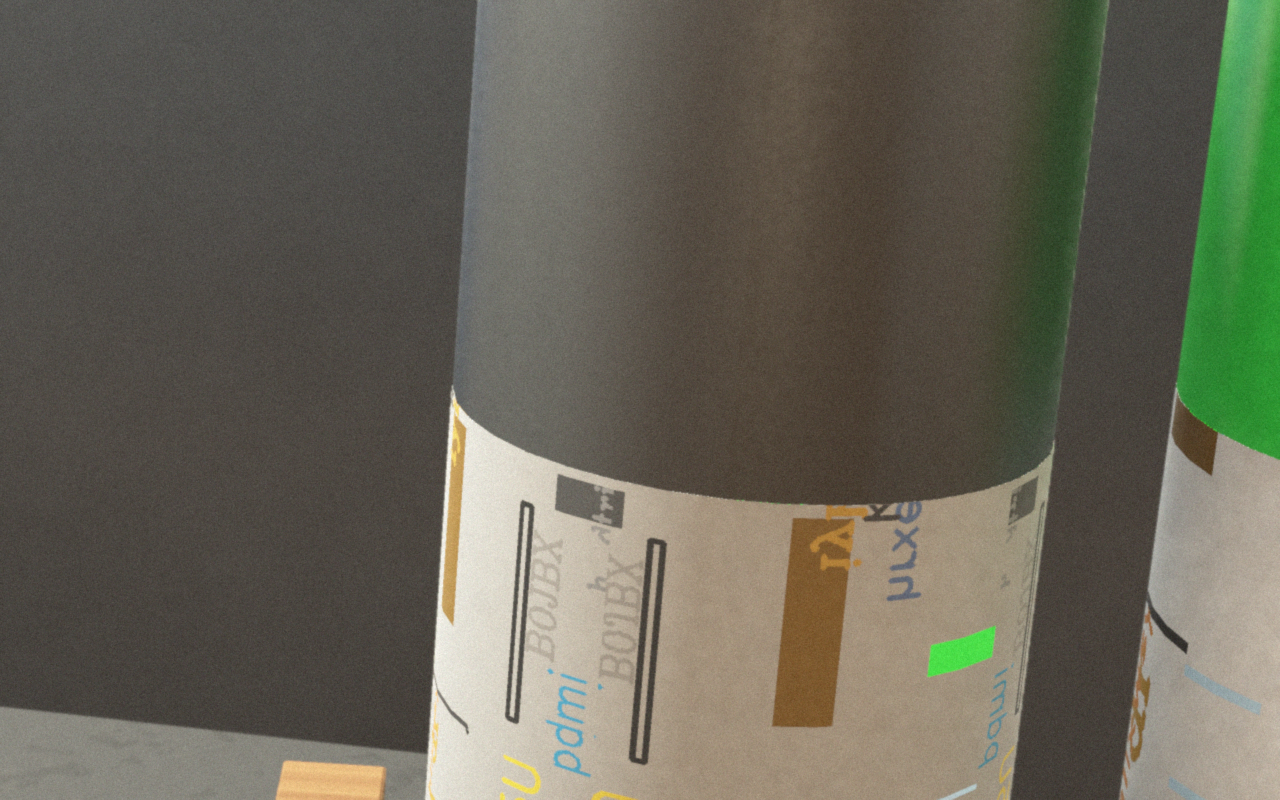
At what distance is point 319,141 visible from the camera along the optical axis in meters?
0.954

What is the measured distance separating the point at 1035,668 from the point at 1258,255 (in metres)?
0.549

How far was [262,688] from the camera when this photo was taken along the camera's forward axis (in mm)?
1009

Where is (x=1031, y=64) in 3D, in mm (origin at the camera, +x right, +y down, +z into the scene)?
(51, -44, 403)

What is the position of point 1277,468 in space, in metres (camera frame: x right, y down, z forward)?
(0.092, 0.010, 0.446)

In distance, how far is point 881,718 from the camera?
1.385ft

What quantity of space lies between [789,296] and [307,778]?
265mm

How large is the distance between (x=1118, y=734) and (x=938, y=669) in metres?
0.576

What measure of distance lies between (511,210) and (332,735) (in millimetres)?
615

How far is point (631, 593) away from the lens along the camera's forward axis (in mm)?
416

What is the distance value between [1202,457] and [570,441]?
0.342 ft

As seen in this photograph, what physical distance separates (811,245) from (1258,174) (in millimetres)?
82

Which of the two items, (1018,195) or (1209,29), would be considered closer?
(1018,195)

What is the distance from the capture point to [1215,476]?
45.7cm

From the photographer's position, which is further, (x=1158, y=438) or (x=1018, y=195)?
(x=1158, y=438)

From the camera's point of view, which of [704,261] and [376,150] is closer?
[704,261]

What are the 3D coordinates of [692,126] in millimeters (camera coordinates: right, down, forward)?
(7, -35, 396)

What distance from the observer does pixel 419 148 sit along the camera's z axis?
37.48 inches

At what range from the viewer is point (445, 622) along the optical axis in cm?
44.8

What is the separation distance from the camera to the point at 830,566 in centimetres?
41.2

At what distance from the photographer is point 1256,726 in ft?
1.492
